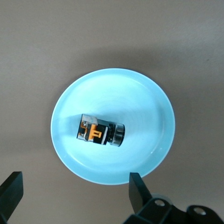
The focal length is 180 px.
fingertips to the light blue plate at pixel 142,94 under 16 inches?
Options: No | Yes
Yes
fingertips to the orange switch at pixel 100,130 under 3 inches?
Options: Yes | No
No
